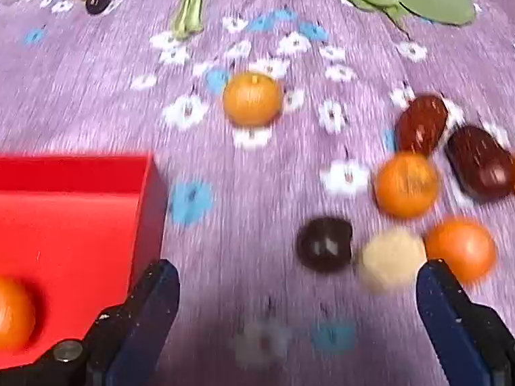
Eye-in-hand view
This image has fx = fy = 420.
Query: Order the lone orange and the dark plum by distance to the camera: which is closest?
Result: The dark plum
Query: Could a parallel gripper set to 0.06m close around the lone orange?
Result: Yes
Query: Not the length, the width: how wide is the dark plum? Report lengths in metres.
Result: 0.025m
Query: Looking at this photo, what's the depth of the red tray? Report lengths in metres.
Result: 0.187m
